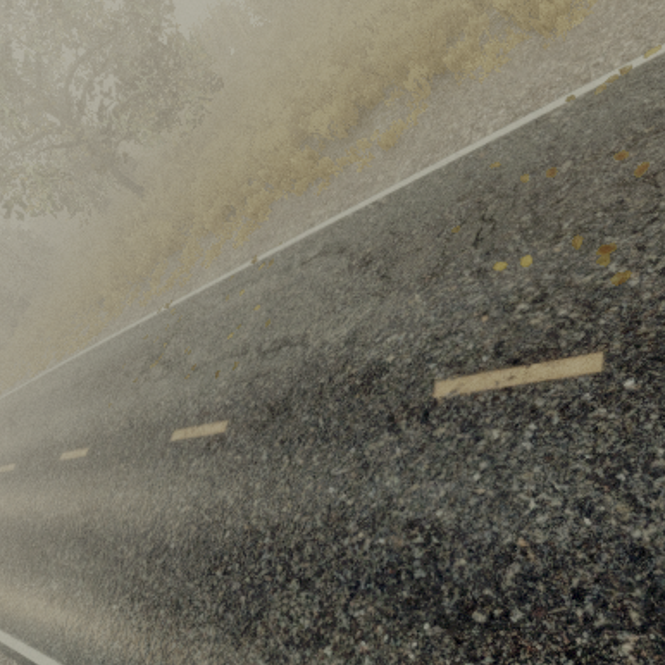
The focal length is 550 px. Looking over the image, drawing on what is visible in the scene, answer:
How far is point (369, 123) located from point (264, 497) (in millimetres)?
7255

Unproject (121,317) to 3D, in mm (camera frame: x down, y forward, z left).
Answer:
(-311, 15524, 5931)

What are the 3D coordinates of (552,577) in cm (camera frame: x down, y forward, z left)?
(164, 348, -145)

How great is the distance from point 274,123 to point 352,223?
701 centimetres

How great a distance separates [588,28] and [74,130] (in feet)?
55.5

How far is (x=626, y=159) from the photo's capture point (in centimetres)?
528

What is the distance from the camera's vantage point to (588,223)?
5100 millimetres

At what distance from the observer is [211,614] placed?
18.5 feet

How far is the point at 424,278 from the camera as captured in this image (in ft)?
20.7

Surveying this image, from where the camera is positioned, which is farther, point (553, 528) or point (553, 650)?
point (553, 528)

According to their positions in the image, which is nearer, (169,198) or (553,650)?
(553,650)

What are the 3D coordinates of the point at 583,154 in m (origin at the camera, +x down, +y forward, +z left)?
(-1.69, 5.74, -2.44)

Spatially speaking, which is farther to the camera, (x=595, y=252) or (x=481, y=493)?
(x=595, y=252)

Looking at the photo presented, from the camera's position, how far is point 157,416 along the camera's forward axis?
939cm

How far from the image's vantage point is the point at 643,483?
136 inches

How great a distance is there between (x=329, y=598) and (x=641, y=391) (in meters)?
3.03

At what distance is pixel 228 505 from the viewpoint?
647 cm

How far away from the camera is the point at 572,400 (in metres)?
4.13

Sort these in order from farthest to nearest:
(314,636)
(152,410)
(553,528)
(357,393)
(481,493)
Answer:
1. (152,410)
2. (357,393)
3. (314,636)
4. (481,493)
5. (553,528)

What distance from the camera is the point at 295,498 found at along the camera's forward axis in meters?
5.69

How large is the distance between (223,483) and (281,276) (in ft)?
11.9

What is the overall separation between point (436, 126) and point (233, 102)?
11650mm

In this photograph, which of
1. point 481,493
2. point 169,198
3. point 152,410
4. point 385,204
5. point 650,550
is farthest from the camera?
point 169,198
